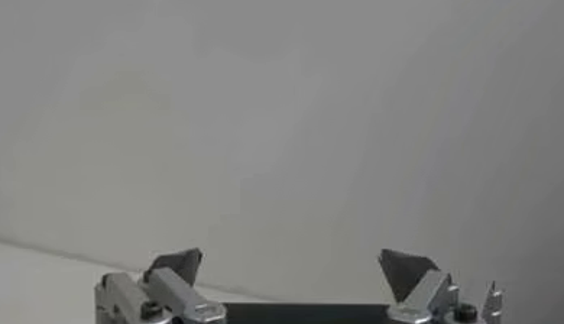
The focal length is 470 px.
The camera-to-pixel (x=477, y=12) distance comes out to 490 mm.
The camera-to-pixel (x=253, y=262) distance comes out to 573 mm.
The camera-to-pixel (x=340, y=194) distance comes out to 544 mm.
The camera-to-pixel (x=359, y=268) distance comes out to 557 mm.
